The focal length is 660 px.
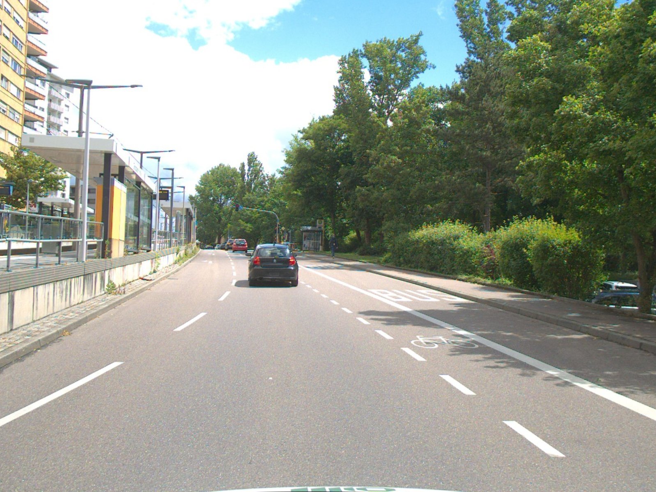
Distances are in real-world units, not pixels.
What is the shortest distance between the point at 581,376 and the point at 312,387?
130 inches

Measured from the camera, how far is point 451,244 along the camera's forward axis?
28424 millimetres

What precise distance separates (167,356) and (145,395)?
2.23 meters

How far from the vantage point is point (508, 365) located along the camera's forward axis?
28.0ft

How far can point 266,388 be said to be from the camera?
7.01m

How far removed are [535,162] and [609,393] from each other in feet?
37.6

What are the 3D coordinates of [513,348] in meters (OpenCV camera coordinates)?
(2.76, 1.45, 9.99)

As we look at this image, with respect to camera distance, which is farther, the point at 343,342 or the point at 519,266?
the point at 519,266

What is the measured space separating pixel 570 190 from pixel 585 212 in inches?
26.9

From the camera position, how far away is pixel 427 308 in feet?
52.2

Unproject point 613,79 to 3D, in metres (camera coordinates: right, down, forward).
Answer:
(5.40, -3.01, 12.69)

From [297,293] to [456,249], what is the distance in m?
10.4

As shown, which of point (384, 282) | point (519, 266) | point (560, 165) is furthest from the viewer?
point (384, 282)

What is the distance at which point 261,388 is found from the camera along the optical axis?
22.9ft

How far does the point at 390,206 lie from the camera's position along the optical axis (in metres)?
38.7

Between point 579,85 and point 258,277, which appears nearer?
point 579,85

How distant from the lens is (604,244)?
17833mm

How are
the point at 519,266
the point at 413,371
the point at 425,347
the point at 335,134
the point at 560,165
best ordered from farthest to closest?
the point at 335,134, the point at 519,266, the point at 560,165, the point at 425,347, the point at 413,371

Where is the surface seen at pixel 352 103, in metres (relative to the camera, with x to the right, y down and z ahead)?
(2.08, -11.65, 56.82)

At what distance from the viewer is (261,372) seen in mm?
7904

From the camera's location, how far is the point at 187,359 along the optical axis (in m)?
8.63

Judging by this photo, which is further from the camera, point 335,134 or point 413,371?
point 335,134

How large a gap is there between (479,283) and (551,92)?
10870mm
